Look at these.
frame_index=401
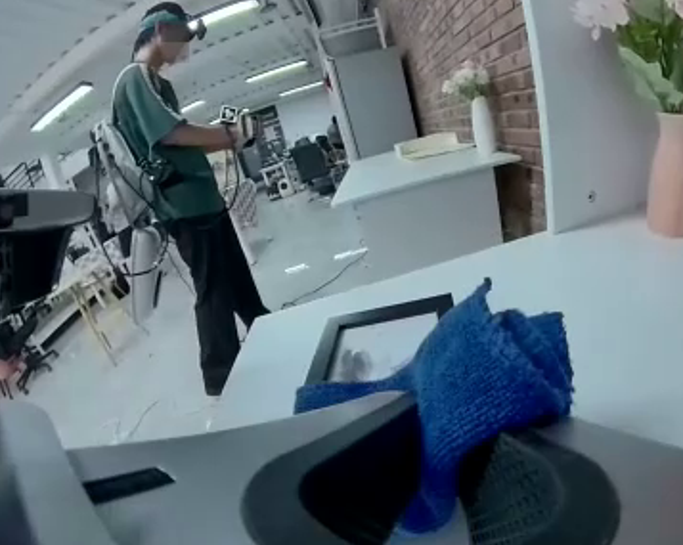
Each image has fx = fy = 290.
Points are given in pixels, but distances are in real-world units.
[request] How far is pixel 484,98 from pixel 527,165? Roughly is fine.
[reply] That's roughly 28 cm.
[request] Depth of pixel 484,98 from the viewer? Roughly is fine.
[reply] Roughly 79 cm.
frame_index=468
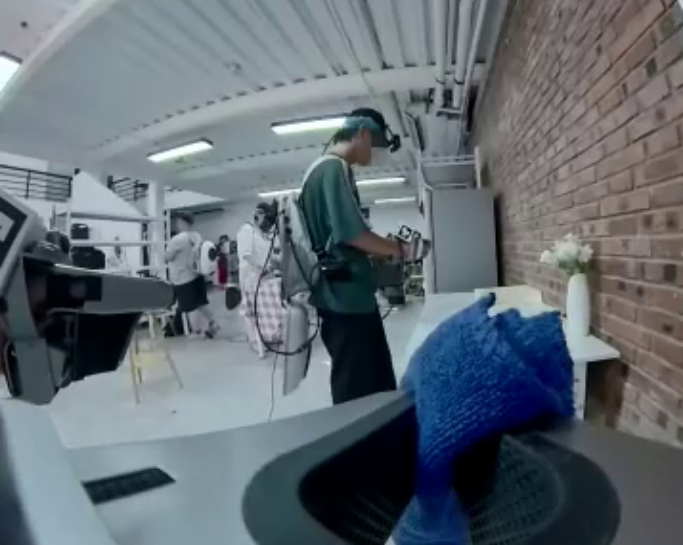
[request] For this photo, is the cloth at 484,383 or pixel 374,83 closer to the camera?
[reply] The closer one is the cloth at 484,383.
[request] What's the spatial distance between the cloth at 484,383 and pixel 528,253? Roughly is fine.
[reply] roughly 157 cm
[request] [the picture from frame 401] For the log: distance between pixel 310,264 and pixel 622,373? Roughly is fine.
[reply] Straight line: 244 cm.
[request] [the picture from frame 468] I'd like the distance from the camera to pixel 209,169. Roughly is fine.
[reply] Looks like 470 cm.
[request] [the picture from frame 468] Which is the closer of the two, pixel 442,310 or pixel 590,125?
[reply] Pixel 590,125 is closer.
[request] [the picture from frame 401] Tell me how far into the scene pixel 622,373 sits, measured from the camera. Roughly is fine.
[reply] Roughly 11 cm from the viewpoint.
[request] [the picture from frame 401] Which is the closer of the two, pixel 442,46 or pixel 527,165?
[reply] Pixel 527,165 is the nearer one.
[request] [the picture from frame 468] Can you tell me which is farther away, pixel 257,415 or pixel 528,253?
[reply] Pixel 257,415 sits farther back.
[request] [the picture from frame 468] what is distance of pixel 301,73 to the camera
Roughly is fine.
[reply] About 268 cm.
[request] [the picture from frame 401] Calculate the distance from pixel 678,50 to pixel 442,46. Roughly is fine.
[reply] About 135 cm, straight-line.
